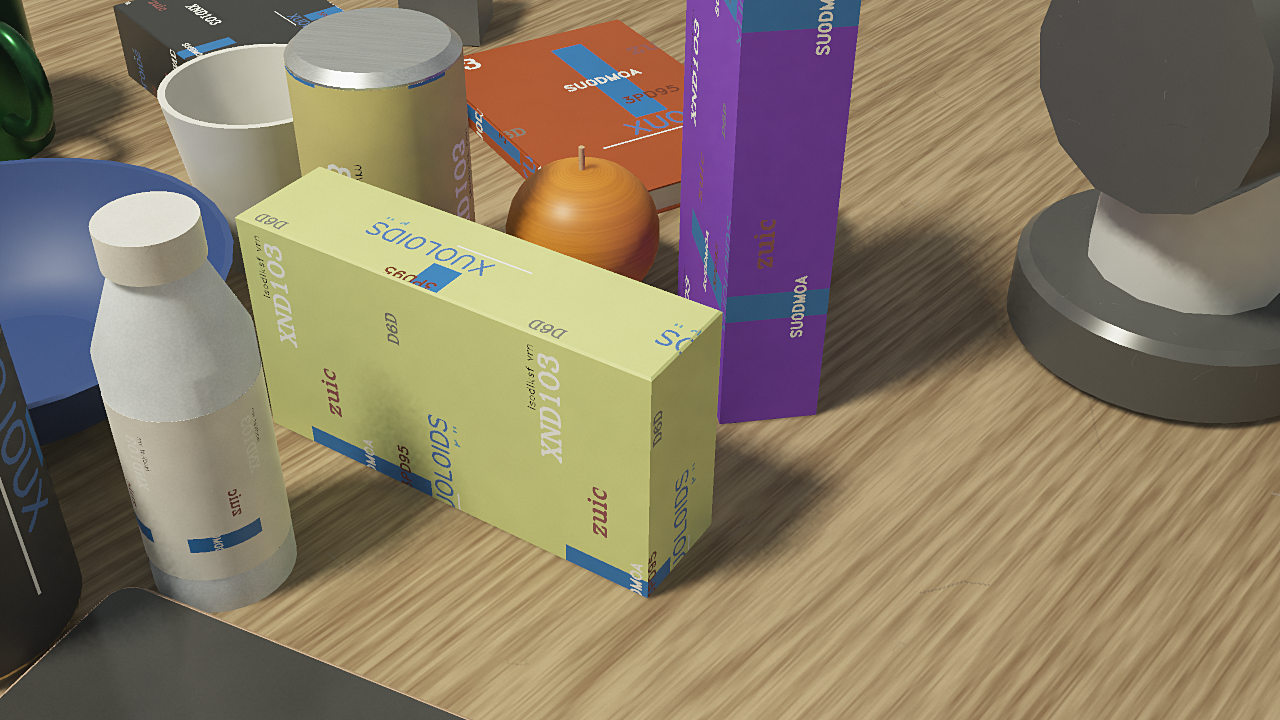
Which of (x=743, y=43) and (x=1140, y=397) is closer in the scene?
(x=743, y=43)

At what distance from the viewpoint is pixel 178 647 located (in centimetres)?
43.3

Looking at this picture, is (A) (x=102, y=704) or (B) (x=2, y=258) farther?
(B) (x=2, y=258)

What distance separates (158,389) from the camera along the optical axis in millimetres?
400

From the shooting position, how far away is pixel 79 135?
0.71 meters

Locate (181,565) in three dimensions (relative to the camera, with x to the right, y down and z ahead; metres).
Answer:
(-0.145, 0.065, 0.443)

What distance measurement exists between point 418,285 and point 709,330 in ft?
0.31

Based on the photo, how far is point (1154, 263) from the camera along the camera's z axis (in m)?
0.53

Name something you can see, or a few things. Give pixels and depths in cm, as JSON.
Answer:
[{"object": "box", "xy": [489, 372], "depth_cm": 44.6}]

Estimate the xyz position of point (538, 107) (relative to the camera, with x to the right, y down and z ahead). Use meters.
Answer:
(-0.052, -0.128, 0.712)

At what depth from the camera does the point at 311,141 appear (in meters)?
0.52

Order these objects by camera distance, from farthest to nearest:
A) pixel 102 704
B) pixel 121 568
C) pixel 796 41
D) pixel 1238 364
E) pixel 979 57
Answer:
pixel 979 57, pixel 1238 364, pixel 121 568, pixel 796 41, pixel 102 704

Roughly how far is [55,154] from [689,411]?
0.42m

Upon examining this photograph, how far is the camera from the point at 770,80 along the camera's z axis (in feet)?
1.48

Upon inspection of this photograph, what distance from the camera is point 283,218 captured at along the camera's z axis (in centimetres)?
47.6

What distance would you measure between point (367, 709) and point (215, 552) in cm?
7.3

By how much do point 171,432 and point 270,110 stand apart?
0.846 ft

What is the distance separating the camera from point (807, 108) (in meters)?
0.46
